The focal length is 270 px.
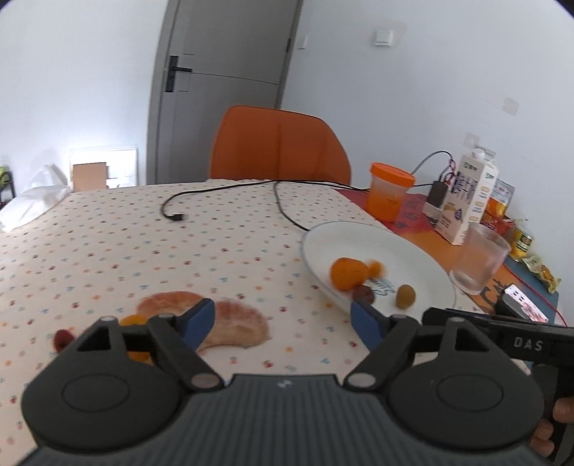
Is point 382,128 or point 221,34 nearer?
point 382,128

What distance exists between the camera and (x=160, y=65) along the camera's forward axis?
1.206 meters

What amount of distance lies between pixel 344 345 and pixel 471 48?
1.055 m

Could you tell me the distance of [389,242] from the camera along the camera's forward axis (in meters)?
0.389

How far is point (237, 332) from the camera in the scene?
0.717 ft

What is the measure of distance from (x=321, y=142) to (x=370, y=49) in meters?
0.659

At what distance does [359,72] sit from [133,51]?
4.206ft

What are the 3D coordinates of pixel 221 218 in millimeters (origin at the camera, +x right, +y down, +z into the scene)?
(-100, -34, 419)

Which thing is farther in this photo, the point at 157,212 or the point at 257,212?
the point at 257,212

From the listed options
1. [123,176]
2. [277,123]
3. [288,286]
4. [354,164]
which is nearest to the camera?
[288,286]

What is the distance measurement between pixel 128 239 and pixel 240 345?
8.53 inches

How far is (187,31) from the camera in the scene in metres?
1.159

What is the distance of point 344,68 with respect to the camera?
1.156m

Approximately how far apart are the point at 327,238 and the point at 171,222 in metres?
0.230

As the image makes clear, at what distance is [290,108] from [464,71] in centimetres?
119.2

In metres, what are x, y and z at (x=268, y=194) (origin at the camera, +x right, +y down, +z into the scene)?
(-0.032, -0.092, 0.542)

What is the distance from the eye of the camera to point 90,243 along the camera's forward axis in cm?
28.8

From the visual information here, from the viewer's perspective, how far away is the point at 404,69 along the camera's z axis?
86.8cm

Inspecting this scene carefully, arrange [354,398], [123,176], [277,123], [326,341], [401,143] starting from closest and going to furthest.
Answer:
[354,398], [326,341], [277,123], [401,143], [123,176]

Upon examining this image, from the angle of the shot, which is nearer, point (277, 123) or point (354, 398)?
point (354, 398)

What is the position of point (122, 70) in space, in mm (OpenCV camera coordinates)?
(-948, -991, 1119)

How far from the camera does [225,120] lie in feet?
2.260

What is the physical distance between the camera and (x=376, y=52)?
96.5 cm
